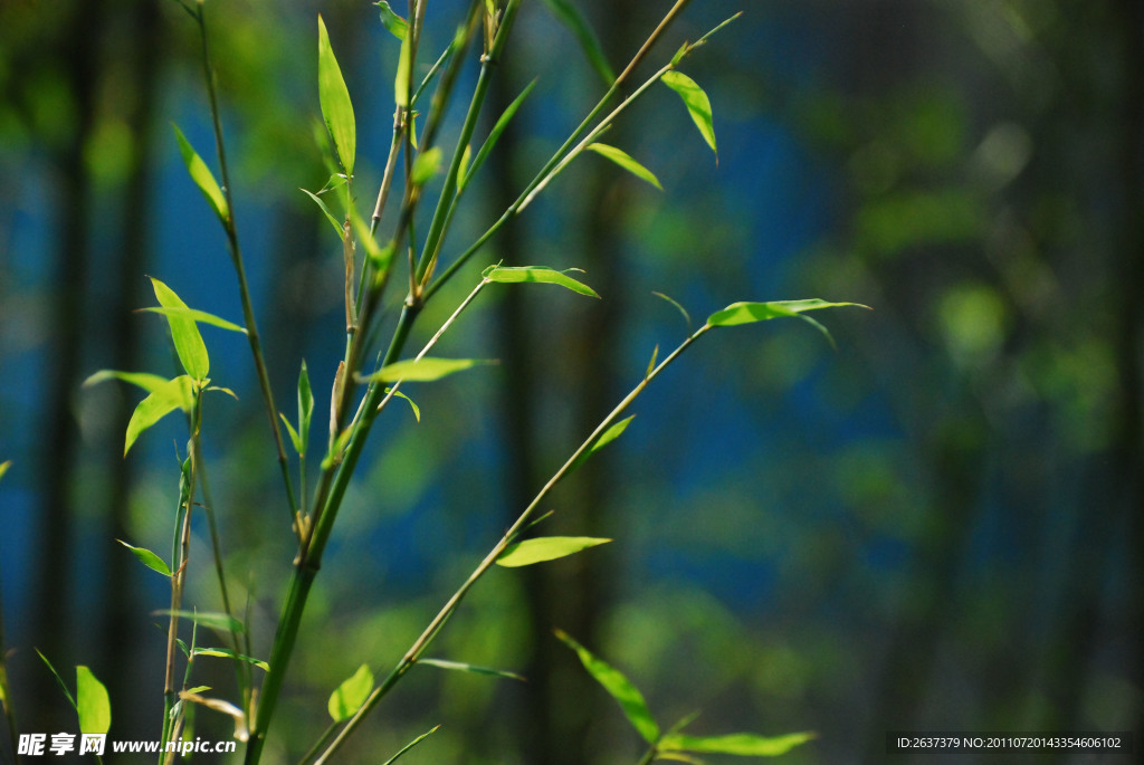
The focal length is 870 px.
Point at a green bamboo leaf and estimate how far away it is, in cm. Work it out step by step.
Pixel: (335, 102)
Endpoints: (318, 13), (350, 178)
Apparent size = sqrt((350 - 318)^2 + (178 - 13)^2) = 168 px
True size ≈ 7.4 cm
Distance = focal length * true size / apparent size = 870 * 7.4 / 168 = 38.3 cm
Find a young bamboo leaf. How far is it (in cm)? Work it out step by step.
Pixel: (735, 744)
Endpoints: (659, 745), (816, 736)
Apparent size = sqrt((816 - 659)^2 + (745 - 736)^2) = 157 px
True size ≈ 6.5 cm
Distance = focal length * true size / apparent size = 870 * 6.5 / 157 = 36.0 cm
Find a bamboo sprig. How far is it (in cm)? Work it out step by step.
Pixel: (496, 552)
Endpoints: (315, 764), (706, 325)
Apparent size = sqrt((706 - 315)^2 + (764 - 325)^2) = 588 px
True size ≈ 25.7 cm
Distance = focal length * true size / apparent size = 870 * 25.7 / 588 = 38.0 cm
